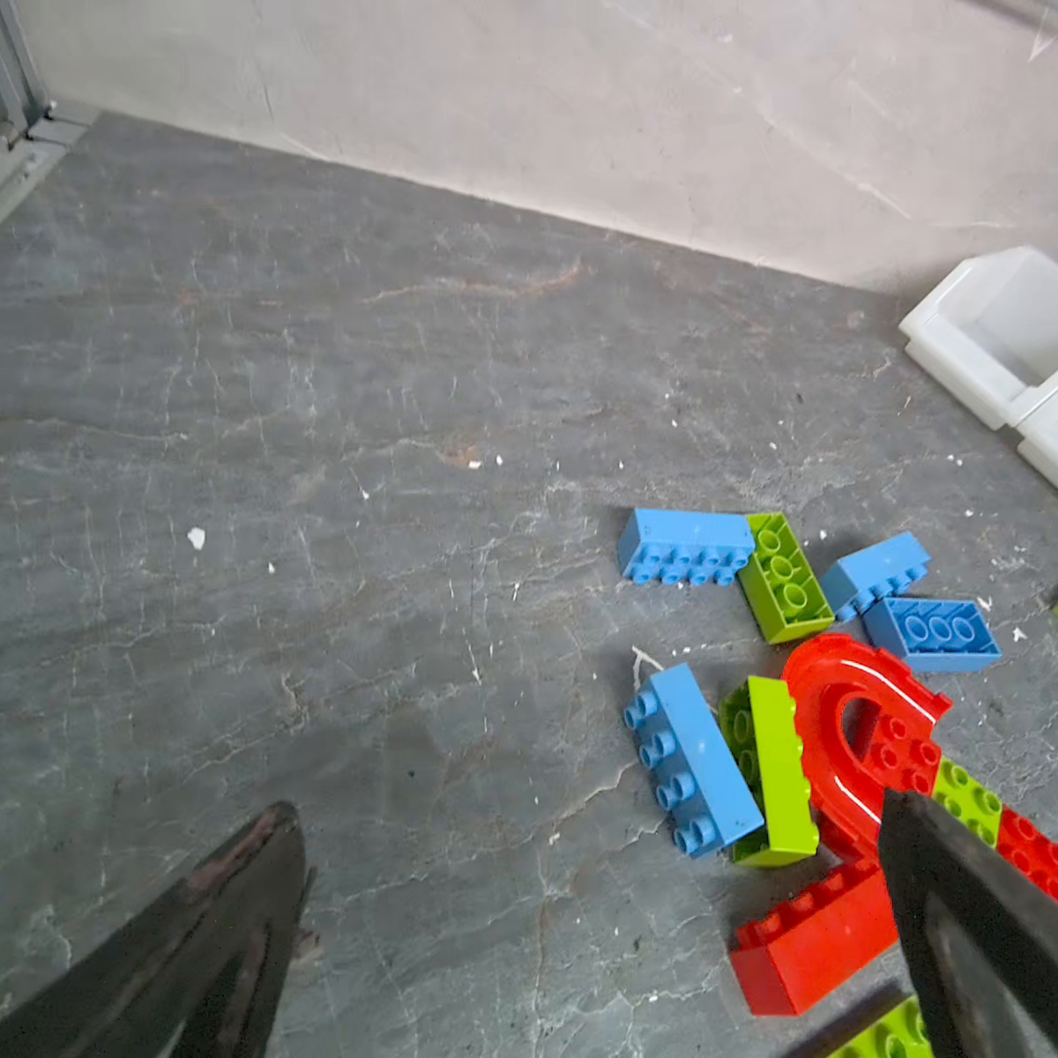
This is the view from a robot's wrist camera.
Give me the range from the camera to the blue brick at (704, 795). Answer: 22.3 centimetres
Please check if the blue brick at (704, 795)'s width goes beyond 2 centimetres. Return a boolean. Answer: true
